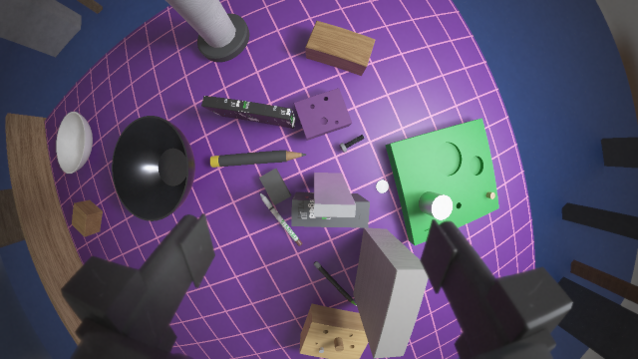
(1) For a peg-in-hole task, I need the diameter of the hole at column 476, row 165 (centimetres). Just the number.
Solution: 3.3
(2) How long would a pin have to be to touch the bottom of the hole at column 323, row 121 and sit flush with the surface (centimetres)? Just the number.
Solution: 0.4
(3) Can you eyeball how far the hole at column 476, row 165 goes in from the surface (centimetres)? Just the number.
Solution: 0.9
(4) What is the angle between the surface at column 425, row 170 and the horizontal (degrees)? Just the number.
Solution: 0
